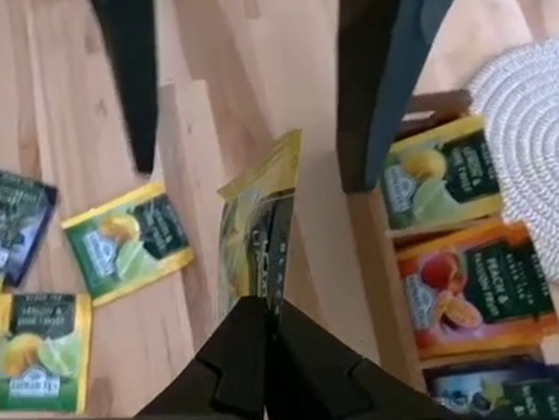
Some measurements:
The vector from the surface at (387,87) to the surface at (435,191) has a length of 22.1 cm.
The distance from the camera to the surface at (537,315) is 28.3 cm.
In this image, the surface at (435,191) is behind the surface at (387,87) by roughly 20.8 cm.
The range from the camera to the surface at (104,83) is 36.8 cm.
